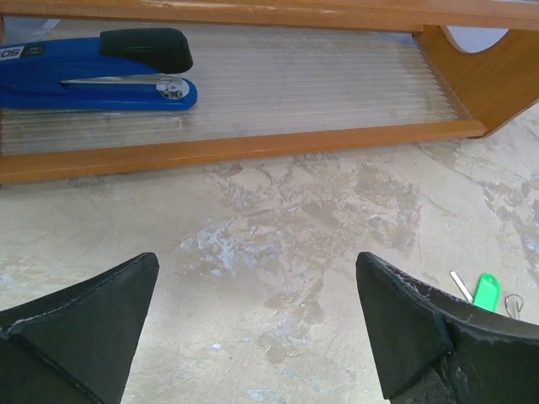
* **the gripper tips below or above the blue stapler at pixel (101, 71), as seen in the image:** below
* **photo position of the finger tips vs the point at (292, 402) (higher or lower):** higher
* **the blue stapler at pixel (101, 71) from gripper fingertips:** 8.2 in
